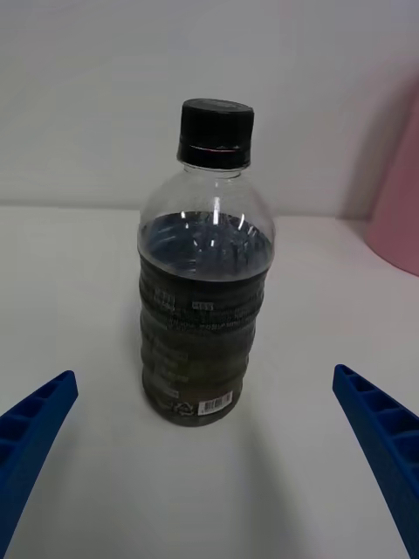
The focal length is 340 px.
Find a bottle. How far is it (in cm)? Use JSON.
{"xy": [205, 251], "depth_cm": 14.8}
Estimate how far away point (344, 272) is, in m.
0.394
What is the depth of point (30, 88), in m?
0.386
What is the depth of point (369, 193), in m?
0.491
